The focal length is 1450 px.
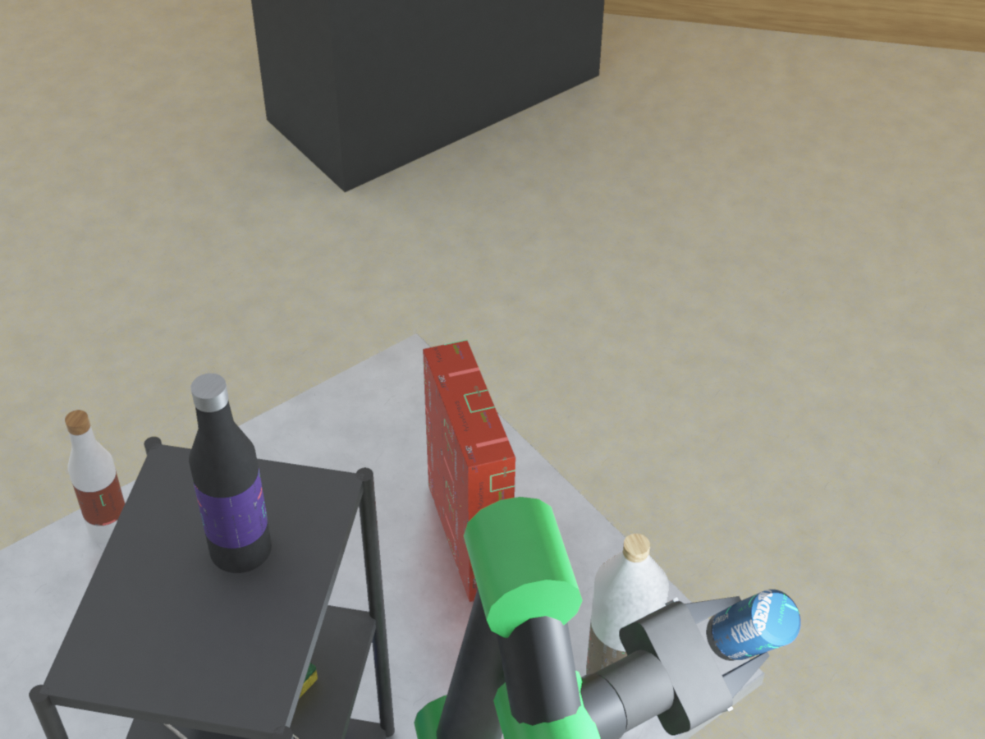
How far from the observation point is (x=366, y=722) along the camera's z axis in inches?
72.38

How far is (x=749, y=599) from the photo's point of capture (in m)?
1.60

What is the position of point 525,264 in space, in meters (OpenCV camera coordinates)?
(0.080, -0.253, 3.518)

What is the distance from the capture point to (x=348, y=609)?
5.445ft

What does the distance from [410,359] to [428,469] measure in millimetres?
271

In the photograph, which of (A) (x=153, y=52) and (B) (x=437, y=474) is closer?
(B) (x=437, y=474)

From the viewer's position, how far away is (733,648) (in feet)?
5.31

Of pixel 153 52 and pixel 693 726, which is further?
pixel 153 52

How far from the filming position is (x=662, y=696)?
1517mm

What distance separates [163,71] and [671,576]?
6.976 ft

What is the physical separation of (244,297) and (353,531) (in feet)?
4.84

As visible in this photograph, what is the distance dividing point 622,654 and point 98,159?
2513 mm

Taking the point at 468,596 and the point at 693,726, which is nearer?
the point at 693,726

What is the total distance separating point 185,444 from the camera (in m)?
3.12

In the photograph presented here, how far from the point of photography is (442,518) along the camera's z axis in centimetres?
206.3

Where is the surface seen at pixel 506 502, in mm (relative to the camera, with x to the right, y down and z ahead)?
(14, 132, 1437)

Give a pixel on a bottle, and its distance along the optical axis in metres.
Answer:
[93, 479], 1.949 metres

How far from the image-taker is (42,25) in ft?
13.82
